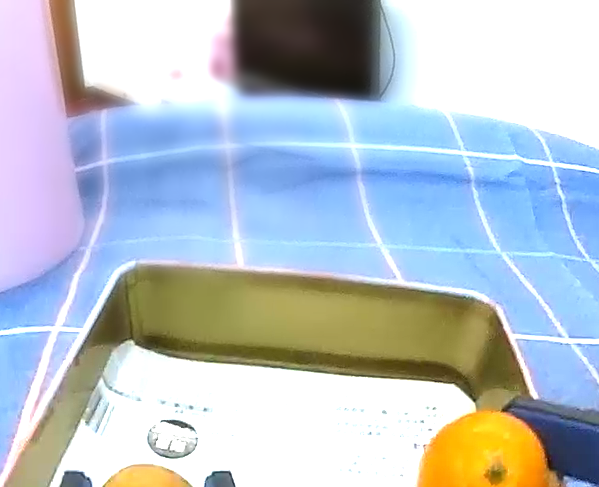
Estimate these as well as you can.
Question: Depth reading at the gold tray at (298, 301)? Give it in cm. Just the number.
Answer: 20.4

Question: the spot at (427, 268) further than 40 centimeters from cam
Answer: no

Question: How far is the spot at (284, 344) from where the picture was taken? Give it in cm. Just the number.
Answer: 21.5

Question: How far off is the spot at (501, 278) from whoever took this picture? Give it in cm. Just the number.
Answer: 31.2

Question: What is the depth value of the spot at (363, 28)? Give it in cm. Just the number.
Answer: 156.1

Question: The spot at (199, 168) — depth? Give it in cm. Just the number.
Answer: 36.0

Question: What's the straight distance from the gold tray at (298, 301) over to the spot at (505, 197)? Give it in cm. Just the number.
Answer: 24.8

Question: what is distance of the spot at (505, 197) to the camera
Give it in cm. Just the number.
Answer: 38.2

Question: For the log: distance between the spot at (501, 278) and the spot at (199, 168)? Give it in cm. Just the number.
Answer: 21.3

